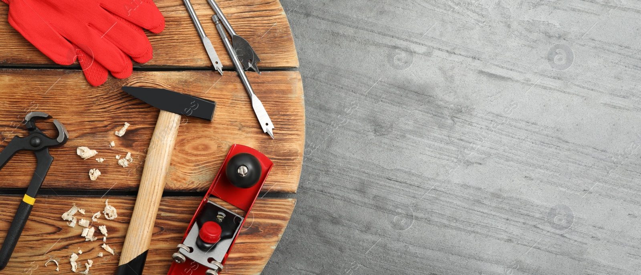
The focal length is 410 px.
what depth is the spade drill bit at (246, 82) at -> Approximately 18.8 inches.
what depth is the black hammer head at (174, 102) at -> Approximately 18.1 inches.
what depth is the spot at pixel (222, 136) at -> Approximately 18.7 inches.
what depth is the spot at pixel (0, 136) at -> Approximately 18.5 inches.
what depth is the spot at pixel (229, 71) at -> Approximately 19.2 inches.
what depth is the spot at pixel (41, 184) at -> Approximately 18.2 inches.
